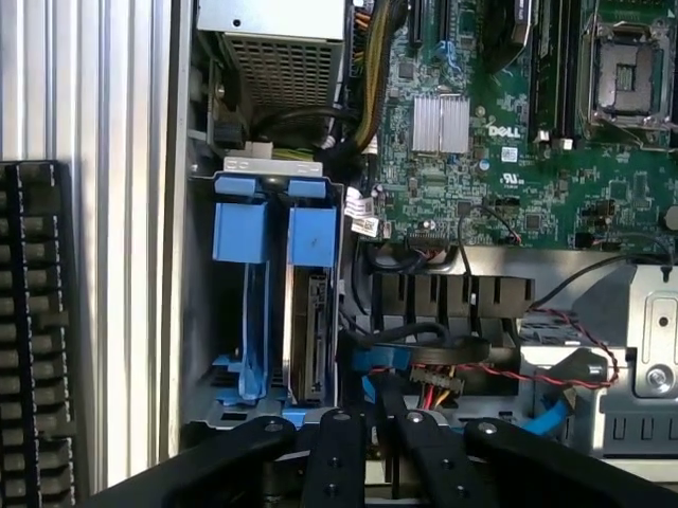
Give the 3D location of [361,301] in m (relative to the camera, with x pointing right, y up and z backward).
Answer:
(0.019, -0.034, -0.333)

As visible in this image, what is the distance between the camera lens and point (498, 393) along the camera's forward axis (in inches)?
10.13

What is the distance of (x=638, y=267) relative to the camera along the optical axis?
262 mm

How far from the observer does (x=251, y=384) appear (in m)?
0.214

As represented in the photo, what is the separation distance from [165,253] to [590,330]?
28.4 centimetres

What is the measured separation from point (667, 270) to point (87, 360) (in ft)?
1.411

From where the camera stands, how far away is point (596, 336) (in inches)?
11.30

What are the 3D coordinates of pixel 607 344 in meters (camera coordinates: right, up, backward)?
(0.177, -0.056, -0.272)

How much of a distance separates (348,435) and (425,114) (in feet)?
0.920

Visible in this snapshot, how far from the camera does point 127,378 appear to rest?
13.65 inches

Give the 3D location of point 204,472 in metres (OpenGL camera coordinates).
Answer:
(-0.027, -0.043, -0.084)

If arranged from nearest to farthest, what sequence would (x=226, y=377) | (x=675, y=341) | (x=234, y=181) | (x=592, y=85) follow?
(x=234, y=181)
(x=226, y=377)
(x=675, y=341)
(x=592, y=85)

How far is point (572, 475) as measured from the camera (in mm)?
81

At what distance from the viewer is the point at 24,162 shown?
0.309m

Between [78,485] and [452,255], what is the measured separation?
350 mm

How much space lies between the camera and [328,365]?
0.198 metres

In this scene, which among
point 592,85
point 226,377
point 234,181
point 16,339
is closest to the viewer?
point 234,181

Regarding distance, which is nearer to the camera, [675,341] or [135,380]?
[675,341]

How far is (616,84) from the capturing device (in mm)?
340

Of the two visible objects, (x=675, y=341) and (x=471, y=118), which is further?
(x=471, y=118)

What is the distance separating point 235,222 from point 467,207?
0.212m

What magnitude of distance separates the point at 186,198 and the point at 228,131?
4.4 cm

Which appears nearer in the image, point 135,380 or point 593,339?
point 593,339
